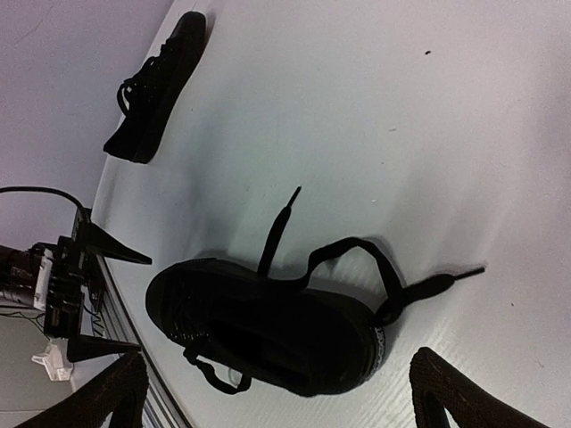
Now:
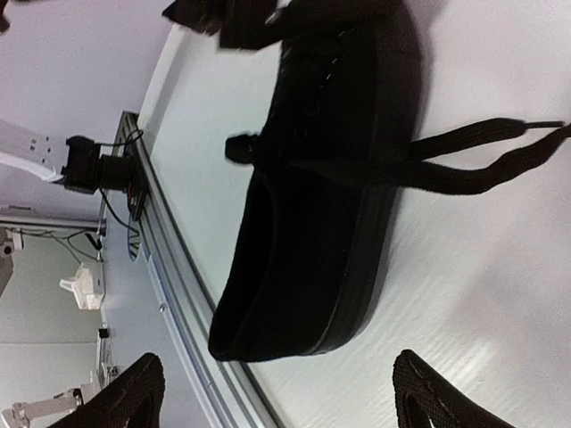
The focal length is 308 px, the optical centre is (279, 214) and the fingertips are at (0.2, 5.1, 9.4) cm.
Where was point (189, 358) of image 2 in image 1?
[148, 417]
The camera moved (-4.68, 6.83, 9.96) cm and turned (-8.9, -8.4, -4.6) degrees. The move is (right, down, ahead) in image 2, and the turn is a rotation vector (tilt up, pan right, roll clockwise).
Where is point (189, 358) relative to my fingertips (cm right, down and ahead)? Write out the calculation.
Match in image 1: (148, 417)
Lens distortion: too large to triangulate
Depth by eye: about 29.7 cm
Right of the camera: about -9.6 cm
Down from the camera: about 15.5 cm
Offset = (right, down, depth) - fingertips = (-9.6, 15.5, 29.7) - (0.2, 5.1, 9.4) = (-9.8, 10.4, 20.3) cm
If I closed now, would that point be between the fingertips? no
